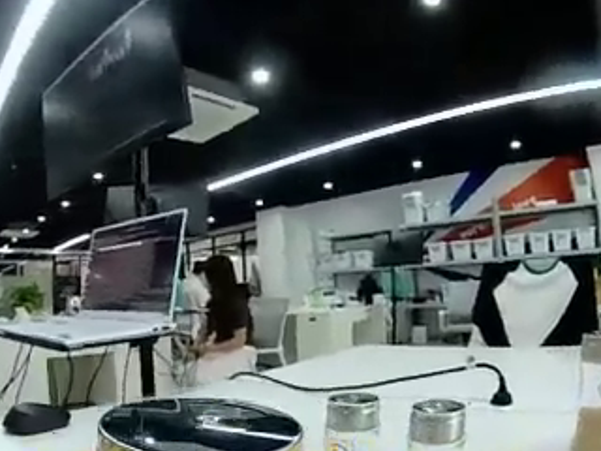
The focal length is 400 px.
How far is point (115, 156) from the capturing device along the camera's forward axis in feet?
2.616

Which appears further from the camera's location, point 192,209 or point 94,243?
point 192,209

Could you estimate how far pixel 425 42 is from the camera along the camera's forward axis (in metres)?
3.118

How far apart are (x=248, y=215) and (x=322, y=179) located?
1.309 metres

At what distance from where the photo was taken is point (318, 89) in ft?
12.501

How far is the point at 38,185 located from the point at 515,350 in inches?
219.32

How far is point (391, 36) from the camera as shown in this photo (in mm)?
3049

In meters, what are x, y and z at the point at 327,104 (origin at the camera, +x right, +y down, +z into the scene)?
(0.333, -1.284, 4.104)

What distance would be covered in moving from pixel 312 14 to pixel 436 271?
12.480 ft

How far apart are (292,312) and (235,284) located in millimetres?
1402

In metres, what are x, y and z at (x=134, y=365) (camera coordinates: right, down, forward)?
(-0.891, 0.763, 1.928)

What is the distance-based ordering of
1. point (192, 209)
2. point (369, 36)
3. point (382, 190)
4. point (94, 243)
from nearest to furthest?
point (94, 243) < point (192, 209) < point (369, 36) < point (382, 190)

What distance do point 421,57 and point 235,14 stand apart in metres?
1.719

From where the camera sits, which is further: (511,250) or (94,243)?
(511,250)

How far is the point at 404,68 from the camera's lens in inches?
138.42

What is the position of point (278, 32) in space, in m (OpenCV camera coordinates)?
(-0.090, -1.542, 2.922)

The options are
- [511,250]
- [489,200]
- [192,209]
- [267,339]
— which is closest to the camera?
[192,209]

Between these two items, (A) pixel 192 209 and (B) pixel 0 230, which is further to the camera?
(B) pixel 0 230

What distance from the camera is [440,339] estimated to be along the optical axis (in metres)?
4.505

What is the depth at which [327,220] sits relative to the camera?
6.166 meters

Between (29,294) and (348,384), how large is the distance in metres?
2.845

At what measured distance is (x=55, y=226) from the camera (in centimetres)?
486.9

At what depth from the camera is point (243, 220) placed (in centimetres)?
635.5
